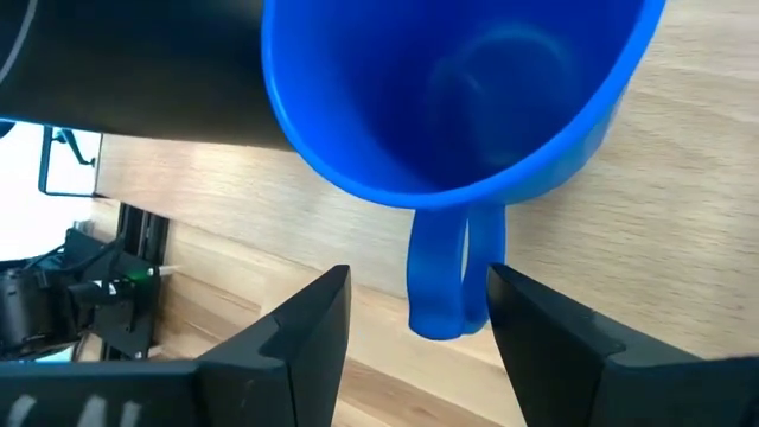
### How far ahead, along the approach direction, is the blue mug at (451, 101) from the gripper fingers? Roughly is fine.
~61 millimetres.

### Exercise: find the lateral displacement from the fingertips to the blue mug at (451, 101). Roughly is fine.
Right 15 millimetres.

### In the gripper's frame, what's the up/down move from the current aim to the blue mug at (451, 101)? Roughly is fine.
Up 44 millimetres.

